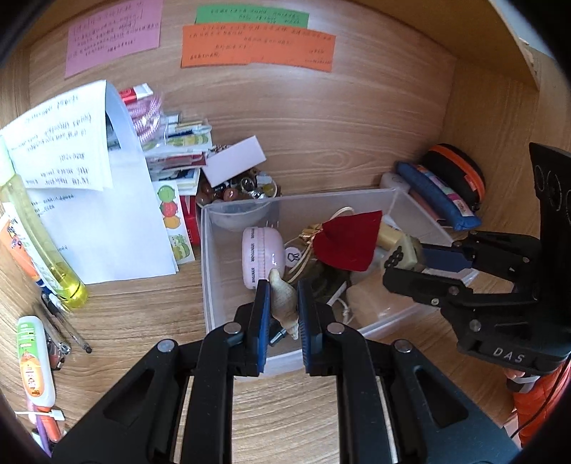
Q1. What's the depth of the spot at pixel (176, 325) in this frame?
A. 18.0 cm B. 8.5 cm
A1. A

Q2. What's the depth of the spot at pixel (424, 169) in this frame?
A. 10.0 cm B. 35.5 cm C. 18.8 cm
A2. B

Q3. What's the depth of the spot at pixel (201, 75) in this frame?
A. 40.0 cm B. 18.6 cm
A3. B

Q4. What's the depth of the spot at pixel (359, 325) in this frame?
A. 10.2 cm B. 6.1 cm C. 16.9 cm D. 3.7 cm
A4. C

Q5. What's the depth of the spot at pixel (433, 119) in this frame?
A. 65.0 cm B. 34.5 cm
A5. B

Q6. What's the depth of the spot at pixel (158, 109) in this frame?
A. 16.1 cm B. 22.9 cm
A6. A

